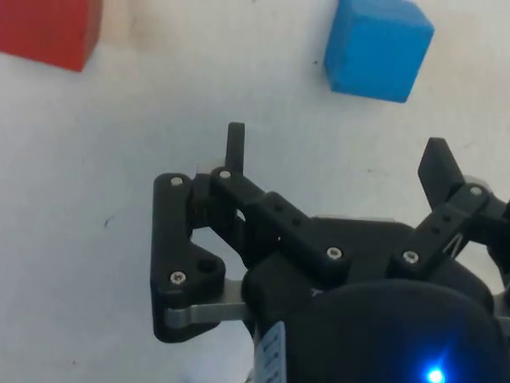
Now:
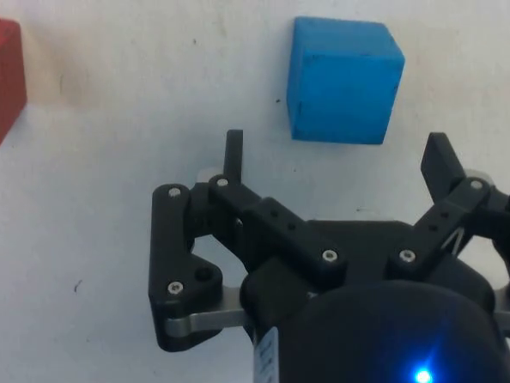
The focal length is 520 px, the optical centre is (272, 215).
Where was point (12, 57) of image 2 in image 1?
out of view
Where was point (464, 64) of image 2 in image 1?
[476, 47]
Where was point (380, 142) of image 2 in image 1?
[404, 101]
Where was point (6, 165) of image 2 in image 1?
[69, 95]
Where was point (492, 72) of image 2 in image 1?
[498, 56]
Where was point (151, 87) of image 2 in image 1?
[209, 37]
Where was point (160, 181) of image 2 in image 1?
[202, 125]
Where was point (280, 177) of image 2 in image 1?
[306, 132]
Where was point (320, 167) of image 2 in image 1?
[342, 127]
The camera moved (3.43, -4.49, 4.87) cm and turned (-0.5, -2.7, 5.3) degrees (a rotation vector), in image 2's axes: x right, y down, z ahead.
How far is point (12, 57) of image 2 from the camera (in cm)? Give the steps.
Match in image 1: out of view, so can't triangulate
Depth by eye ≈ 27.5 cm
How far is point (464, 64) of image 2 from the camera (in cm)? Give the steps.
Match in image 1: (476, 47)
Lens distortion: small
Without the rotation = (476, 47) rotated by (0.5, 2.7, -5.3) degrees = (488, 19)
Shift in y = 19 − 64 = -45 px
Pixels from centre = 19 − 215 = -196 px
Depth = (focal length × move down − pixels from centre × move ahead) / shift = (520 × (-4.49) − (-196) × 4.87) / (-45) = (-2334.8 − (-954.52)) / (-45) = -1380.28 / (-45) = 30.7 cm
